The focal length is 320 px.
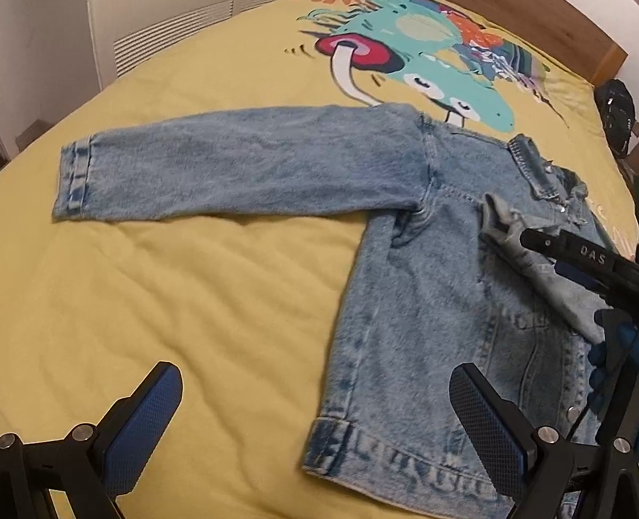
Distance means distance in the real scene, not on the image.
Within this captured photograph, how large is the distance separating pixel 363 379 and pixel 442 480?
4.26 inches

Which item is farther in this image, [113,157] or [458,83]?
[458,83]

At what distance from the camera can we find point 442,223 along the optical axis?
0.313 meters

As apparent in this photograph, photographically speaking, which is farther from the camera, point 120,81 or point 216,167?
point 120,81

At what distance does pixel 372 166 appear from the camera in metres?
0.342

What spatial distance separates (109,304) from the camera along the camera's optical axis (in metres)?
0.220

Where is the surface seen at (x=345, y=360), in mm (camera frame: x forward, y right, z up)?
(219, 19, -72)

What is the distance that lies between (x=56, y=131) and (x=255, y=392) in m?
0.463

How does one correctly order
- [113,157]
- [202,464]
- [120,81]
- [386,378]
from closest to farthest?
[202,464]
[386,378]
[113,157]
[120,81]

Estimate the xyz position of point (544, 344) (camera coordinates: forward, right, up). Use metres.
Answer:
(0.268, 0.239, -0.087)

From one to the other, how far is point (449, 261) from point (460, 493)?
0.215m

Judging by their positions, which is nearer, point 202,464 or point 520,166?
point 202,464

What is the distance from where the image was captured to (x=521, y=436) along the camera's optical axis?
6.1cm

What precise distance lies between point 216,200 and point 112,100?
11.76 inches

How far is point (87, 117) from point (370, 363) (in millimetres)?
488

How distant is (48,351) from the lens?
0.185 metres

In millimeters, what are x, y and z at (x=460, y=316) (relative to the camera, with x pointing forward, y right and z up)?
(264, 127, -50)

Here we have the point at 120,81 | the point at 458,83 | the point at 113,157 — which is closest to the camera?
the point at 113,157

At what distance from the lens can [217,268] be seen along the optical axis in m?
0.252

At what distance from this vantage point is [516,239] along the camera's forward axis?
30.4cm

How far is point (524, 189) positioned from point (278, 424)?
1.484 feet

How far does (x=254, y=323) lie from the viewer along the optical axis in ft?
0.773

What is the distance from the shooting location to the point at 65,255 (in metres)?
0.232
